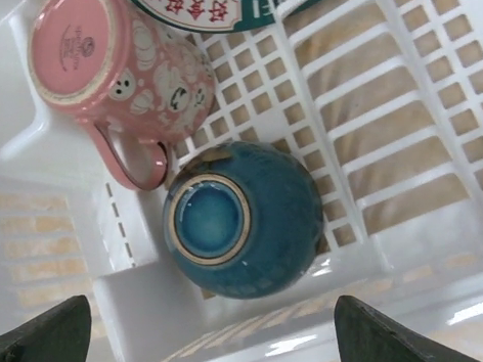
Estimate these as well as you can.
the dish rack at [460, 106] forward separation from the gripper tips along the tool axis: 17.4 centimeters
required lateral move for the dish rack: right
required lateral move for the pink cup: left
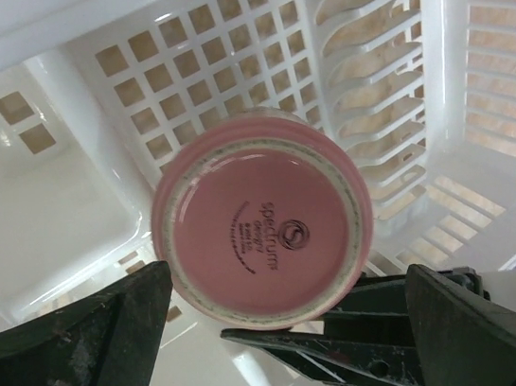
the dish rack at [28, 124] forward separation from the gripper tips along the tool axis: 10.7 centimeters
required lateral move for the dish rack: left
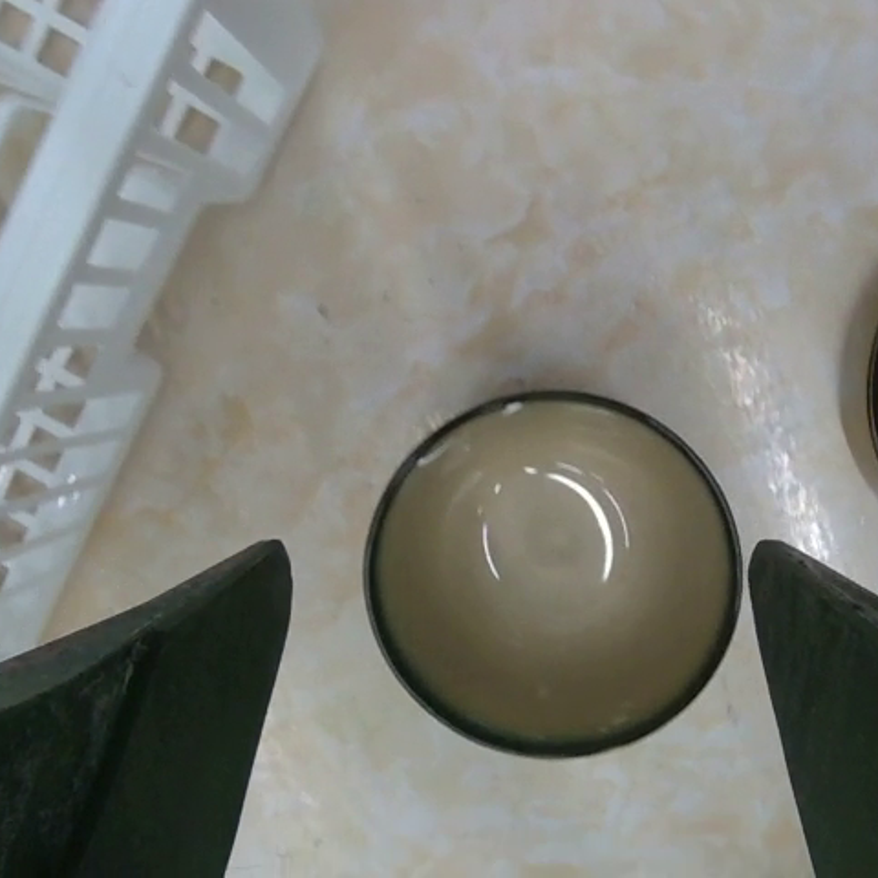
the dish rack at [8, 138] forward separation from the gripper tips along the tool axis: 20.3 centimeters
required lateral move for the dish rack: left
